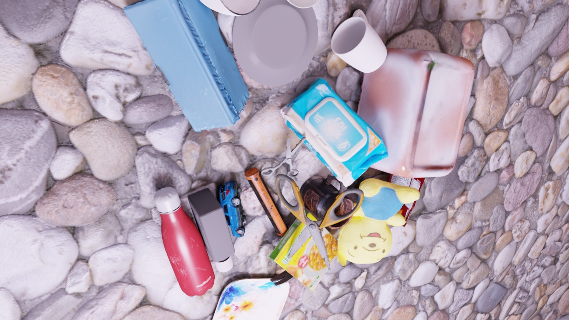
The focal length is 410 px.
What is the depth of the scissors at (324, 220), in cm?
83.6
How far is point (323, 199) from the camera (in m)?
0.856
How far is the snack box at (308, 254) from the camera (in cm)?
94.0
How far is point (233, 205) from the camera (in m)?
0.805
